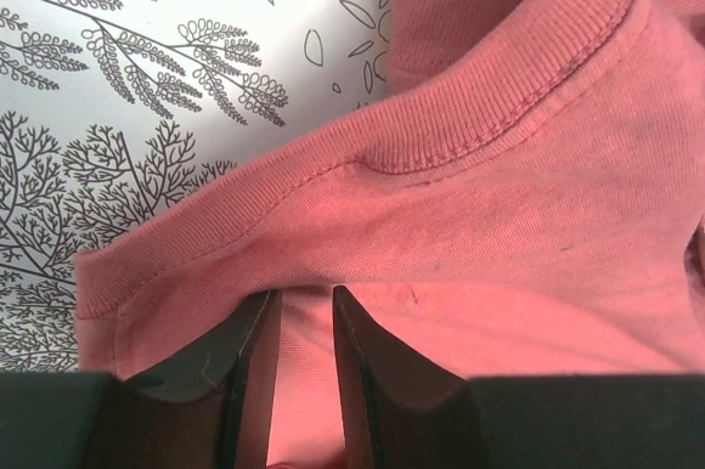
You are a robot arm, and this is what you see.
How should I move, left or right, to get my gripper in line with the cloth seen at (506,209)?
right
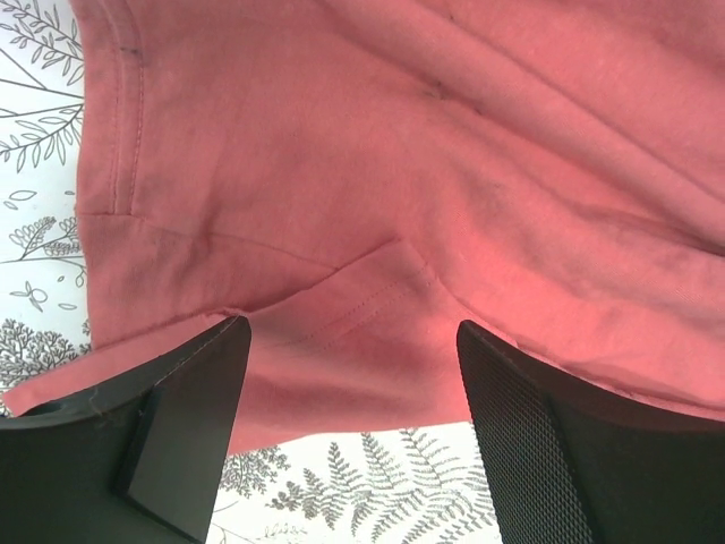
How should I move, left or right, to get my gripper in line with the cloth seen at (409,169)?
right
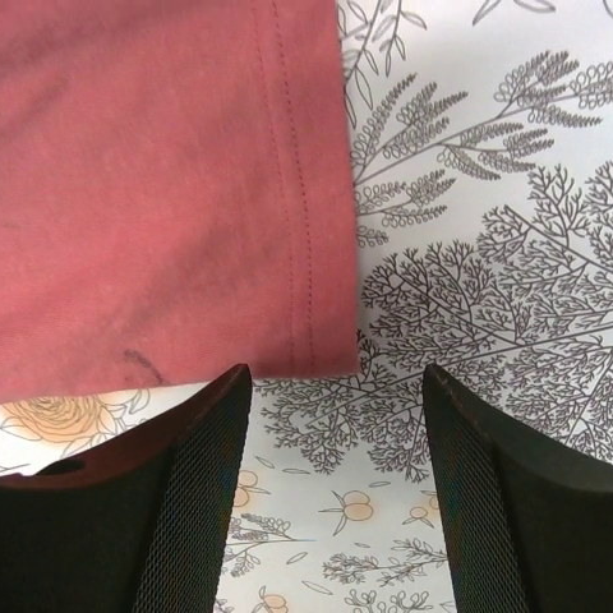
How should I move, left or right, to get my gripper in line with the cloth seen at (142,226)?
left
